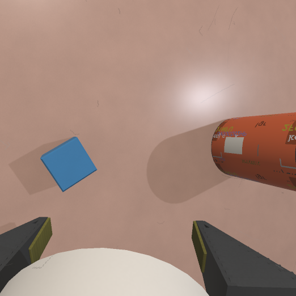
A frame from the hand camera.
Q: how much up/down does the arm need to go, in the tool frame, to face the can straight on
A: Up by 11 millimeters
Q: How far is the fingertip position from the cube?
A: 83 millimeters
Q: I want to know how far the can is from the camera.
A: 208 millimeters
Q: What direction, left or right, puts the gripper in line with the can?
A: Right
